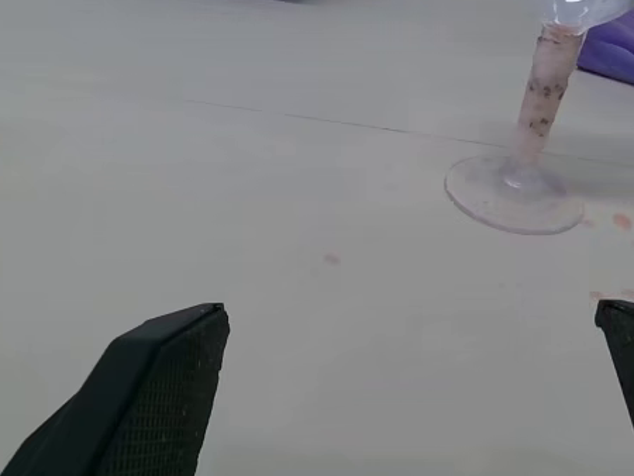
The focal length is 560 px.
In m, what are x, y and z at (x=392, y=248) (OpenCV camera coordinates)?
(0.031, 0.005, 0.227)

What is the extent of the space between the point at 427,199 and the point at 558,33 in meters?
0.087

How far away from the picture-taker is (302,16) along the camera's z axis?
46.0 centimetres

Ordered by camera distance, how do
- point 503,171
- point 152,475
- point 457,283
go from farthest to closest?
1. point 503,171
2. point 457,283
3. point 152,475

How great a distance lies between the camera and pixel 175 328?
0.272 ft

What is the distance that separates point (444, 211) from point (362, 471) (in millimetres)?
136

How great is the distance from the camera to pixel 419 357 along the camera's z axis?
0.180 meters

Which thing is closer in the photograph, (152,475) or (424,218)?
(152,475)

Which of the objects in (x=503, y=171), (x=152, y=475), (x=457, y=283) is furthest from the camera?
(x=503, y=171)

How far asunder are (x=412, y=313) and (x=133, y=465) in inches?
5.66

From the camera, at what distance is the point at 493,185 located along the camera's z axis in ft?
0.871

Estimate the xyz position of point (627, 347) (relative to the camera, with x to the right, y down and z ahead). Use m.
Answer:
(0.052, 0.018, 0.089)

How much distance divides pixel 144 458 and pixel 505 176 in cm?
23.9

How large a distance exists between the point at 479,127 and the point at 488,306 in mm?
152

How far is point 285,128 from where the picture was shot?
1.004ft

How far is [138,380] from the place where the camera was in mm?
69

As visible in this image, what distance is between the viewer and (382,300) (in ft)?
0.664

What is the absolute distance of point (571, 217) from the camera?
0.247 m

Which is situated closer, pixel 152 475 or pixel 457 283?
pixel 152 475

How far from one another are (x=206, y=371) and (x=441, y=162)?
0.220 m

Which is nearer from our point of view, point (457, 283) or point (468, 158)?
point (457, 283)

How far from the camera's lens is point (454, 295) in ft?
0.676

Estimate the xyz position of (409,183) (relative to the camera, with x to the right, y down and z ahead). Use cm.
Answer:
(4.5, -2.6, 26.8)
